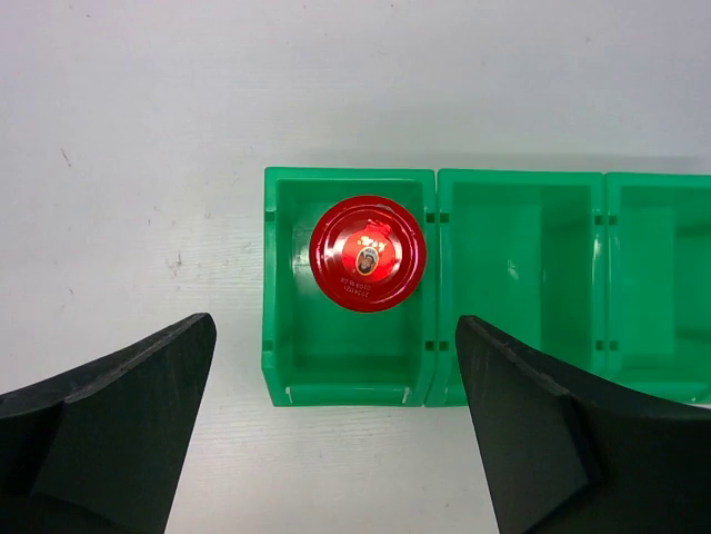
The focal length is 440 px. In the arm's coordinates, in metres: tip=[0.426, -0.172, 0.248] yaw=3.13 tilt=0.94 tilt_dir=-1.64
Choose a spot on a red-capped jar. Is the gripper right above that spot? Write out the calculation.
Red-capped jar: at (368, 254)
Going straight down, the gripper lands at: (327, 309)
Gap right in the image: about 0.021 m
Gap up in the image: about 0.033 m
Image right, in the arm's axes = (cos(yaw), sin(yaw)) = (cos(3.13), sin(3.13)) = (-1.000, 0.012)
Image up, in the arm's axes = (-sin(yaw), cos(yaw)) = (-0.012, -1.000)
Move = gap right * image right + gap up * image up = 0.021 * (-1.000, 0.012) + 0.033 * (-0.012, -1.000) = (-0.021, -0.033) m
New position = tip + move = (0.426, -0.172) + (-0.021, -0.033) = (0.405, -0.205) m
Distance to move = sqrt((-0.021)^2 + (-0.033)^2) = 0.039 m
Lined up (within 0.02 m)? 0.039 >= 0.02, so no
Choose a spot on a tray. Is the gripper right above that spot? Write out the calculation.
Tray: at (349, 175)
Going straight down, the gripper lands at: (327, 309)
Gap right in the image: about 0.014 m
Gap up in the image: about 0.094 m
Image right, in the arm's axes = (cos(yaw), sin(yaw)) = (cos(3.13), sin(3.13)) = (-1.000, 0.012)
Image up, in the arm's axes = (-sin(yaw), cos(yaw)) = (-0.012, -1.000)
Move = gap right * image right + gap up * image up = 0.014 * (-1.000, 0.012) + 0.094 * (-0.012, -1.000) = (-0.015, -0.094) m
New position = tip + move = (0.426, -0.172) + (-0.015, -0.094) = (0.411, -0.266) m
Distance to move = sqrt((-0.015)^2 + (-0.094)^2) = 0.095 m
Lined up (within 0.02 m)? 0.095 >= 0.02, so no
